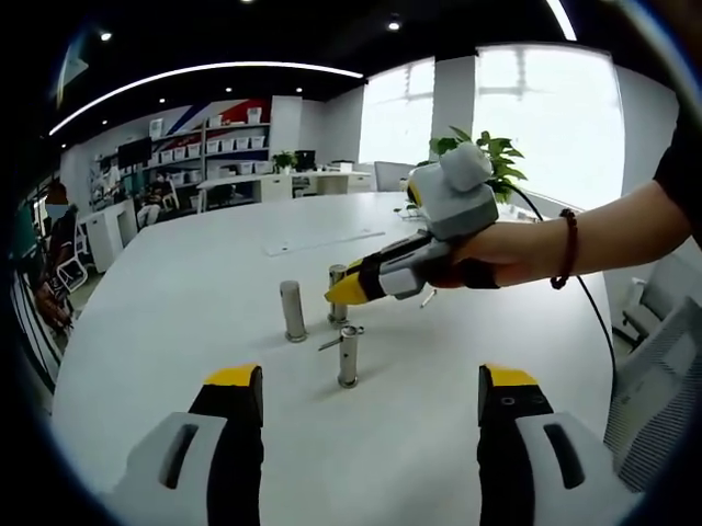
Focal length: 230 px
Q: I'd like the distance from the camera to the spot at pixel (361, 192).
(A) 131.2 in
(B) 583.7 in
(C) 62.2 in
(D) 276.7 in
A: A
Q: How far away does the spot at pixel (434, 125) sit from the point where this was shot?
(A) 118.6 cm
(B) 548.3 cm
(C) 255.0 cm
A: C
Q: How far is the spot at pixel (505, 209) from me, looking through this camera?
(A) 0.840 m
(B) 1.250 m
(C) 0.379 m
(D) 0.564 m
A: B
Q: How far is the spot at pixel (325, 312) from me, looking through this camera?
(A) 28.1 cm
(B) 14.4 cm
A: A
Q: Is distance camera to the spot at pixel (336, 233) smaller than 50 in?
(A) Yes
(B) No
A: A
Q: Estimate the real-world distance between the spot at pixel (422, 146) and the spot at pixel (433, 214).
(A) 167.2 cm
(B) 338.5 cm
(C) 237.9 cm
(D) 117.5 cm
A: B
